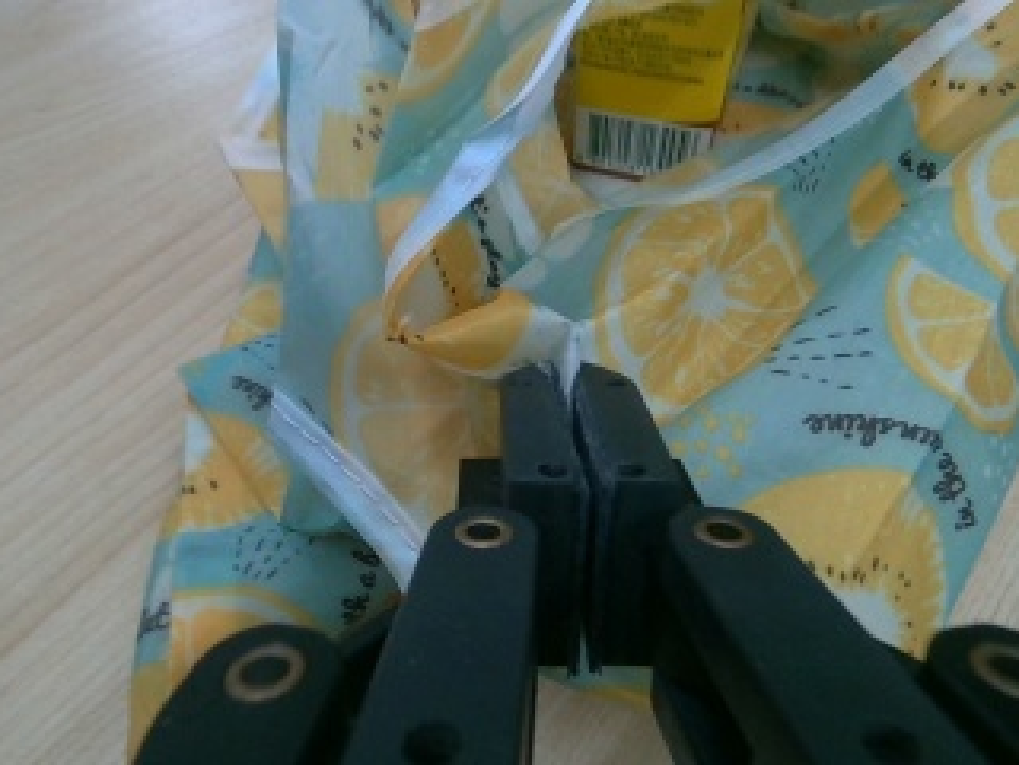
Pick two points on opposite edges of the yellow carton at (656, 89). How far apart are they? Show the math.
Actual span ≈ 4.4 cm
Endpoints: (568, 89), (730, 89)
Apparent span = 730 - 568 = 162 px
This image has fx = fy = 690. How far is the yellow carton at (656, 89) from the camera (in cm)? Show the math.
Depth = focal length × actual span / apparent span = 690 × 4.4 / 162 = 18.7 cm
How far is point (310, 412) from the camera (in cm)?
12.0
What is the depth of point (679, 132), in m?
0.194
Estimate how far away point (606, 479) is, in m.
0.080
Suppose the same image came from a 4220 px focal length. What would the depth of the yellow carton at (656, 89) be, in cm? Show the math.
Depth = focal length × actual span / apparent span = 4220 × 4.4 / 162 = 114.6 cm
